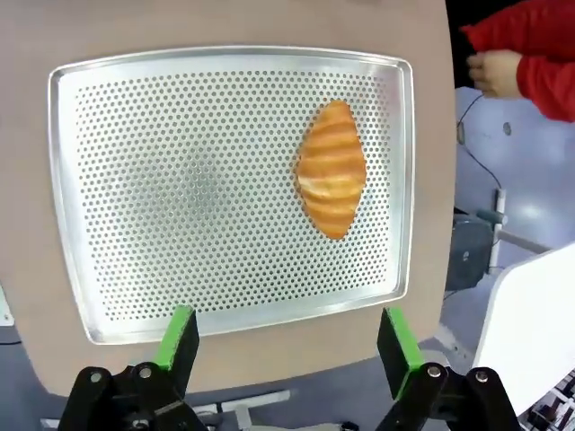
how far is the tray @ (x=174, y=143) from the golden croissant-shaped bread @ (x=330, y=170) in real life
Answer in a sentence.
The straight-line distance between the golden croissant-shaped bread @ (x=330, y=170) and the tray @ (x=174, y=143) is 6.1 inches.
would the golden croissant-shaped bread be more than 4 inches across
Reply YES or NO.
NO
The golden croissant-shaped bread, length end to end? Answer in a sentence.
In the real world, the longest dimension of the golden croissant-shaped bread is about 5.6 inches.
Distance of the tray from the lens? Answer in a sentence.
In camera coordinates, the tray has a depth of 12.0 inches.
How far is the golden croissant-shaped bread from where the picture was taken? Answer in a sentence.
The picture puts the golden croissant-shaped bread at a depth of 12.1 inches.
